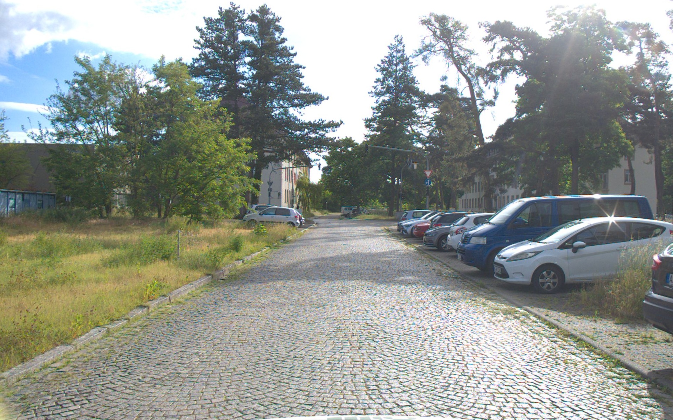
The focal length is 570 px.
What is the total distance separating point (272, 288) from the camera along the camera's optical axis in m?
11.0

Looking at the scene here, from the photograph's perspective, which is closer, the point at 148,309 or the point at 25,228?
the point at 148,309

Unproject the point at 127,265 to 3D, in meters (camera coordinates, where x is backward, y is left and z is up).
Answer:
(-12.26, 4.65, -1.22)

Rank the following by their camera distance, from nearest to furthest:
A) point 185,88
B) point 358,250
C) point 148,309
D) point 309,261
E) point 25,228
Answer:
point 148,309, point 309,261, point 358,250, point 25,228, point 185,88

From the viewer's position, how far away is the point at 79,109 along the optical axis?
33.0 m

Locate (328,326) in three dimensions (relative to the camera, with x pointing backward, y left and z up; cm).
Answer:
(-744, 17, -150)

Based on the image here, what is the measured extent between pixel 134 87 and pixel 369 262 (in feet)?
78.5

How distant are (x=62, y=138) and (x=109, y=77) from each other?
4386 mm

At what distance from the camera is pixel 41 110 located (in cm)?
3480

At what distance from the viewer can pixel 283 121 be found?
55.6 meters

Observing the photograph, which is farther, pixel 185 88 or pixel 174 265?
pixel 185 88

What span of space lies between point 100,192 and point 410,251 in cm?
2030

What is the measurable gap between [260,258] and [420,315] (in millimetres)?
10318

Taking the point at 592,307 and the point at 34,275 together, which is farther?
the point at 34,275

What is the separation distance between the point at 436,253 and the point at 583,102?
23201 mm

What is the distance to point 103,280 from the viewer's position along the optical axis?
1082cm

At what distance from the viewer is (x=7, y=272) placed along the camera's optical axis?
37.0ft

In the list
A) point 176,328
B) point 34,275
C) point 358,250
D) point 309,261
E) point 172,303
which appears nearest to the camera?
point 176,328

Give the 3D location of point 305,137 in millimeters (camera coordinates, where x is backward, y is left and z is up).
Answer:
(-58125, 3785, 6749)

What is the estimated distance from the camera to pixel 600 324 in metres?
8.40

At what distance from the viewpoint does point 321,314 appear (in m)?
8.23

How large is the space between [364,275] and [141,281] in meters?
5.10

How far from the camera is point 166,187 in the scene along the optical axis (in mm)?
34888
